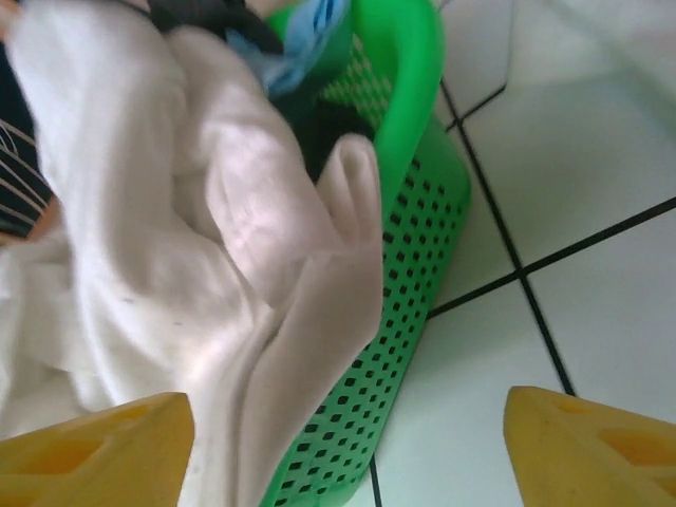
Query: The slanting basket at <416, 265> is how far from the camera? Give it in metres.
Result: around 0.174 metres
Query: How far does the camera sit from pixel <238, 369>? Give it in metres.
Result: around 0.113 metres
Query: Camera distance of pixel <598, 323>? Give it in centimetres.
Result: around 15.4 centimetres
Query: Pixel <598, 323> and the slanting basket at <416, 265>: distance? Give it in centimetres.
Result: around 7.1 centimetres
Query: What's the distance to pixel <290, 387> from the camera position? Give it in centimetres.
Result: around 10.7 centimetres
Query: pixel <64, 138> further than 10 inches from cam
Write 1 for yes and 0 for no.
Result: 0
